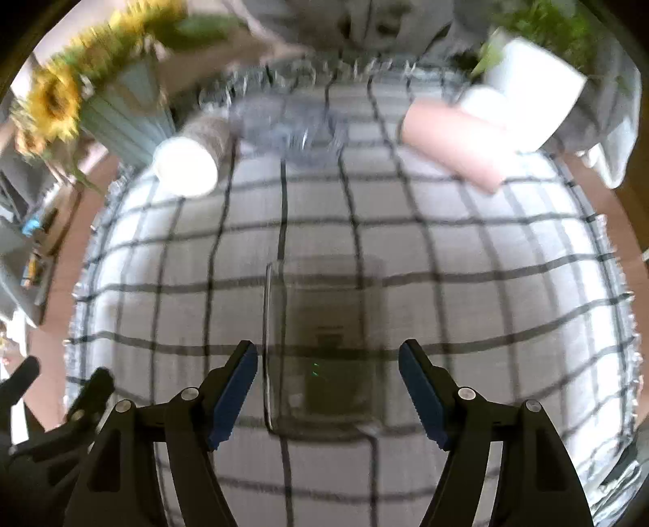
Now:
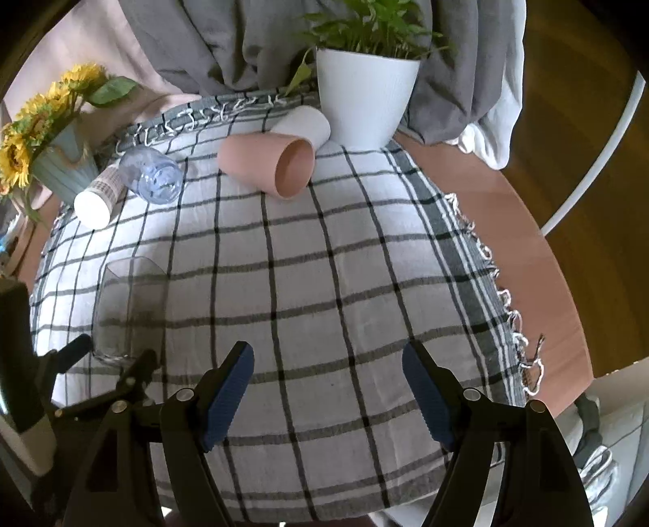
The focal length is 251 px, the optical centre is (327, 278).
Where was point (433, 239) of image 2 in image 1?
[598, 261]
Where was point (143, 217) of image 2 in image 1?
[280, 185]
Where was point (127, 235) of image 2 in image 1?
[256, 209]
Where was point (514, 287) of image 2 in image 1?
[634, 311]
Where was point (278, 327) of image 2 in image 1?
[516, 354]
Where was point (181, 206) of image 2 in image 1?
[346, 176]
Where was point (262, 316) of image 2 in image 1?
[501, 342]
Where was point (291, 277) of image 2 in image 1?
[520, 294]
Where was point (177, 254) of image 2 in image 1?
[368, 247]
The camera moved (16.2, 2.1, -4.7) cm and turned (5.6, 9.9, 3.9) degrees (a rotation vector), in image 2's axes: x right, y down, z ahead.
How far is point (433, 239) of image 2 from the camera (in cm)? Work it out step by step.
Match in image 1: (598, 261)
Lens distortion: too large to triangulate
Estimated depth ≈ 25.6 cm
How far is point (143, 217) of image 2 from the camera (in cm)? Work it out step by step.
Match in image 1: (280, 185)
Lens distortion: too large to triangulate
Estimated depth ≈ 26.3 cm
